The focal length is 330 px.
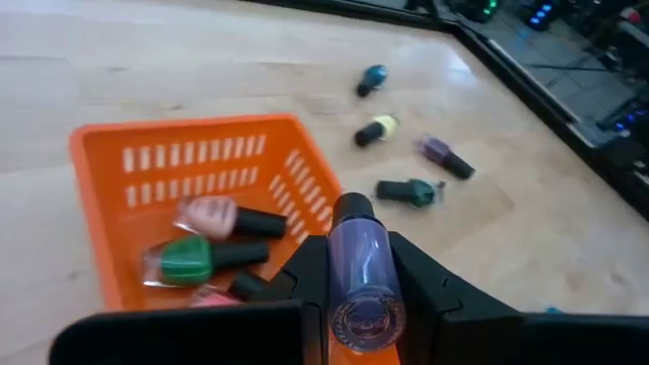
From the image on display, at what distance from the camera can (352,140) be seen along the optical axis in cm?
30.8

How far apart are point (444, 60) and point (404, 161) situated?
0.316m

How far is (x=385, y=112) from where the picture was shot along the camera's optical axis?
363 mm

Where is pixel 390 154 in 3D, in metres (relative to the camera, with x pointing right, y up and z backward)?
(0.062, 0.030, -0.319)

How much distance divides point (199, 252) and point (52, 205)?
0.266ft

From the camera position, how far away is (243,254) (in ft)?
0.586

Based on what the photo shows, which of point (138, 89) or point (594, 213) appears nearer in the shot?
point (138, 89)

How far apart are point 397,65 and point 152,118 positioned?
334 millimetres

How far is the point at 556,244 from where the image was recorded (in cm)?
34.7

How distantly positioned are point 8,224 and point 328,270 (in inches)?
6.70

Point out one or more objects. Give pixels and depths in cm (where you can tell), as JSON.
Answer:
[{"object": "lavender nail polish bottle", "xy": [361, 269], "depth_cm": 7.8}, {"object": "orange mesh basket", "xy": [203, 166]}, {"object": "pink bottle", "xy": [216, 217], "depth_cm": 18.2}]

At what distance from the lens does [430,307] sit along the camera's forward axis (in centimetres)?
6.2

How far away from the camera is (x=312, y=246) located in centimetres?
9.1

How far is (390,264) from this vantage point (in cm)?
8.2

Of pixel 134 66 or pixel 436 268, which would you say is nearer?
pixel 436 268

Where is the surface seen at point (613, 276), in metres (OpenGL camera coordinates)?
(0.314, -0.099, -0.357)

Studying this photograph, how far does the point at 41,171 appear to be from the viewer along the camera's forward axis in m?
0.175

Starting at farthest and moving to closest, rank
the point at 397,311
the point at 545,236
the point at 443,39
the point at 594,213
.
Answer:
the point at 443,39, the point at 594,213, the point at 545,236, the point at 397,311
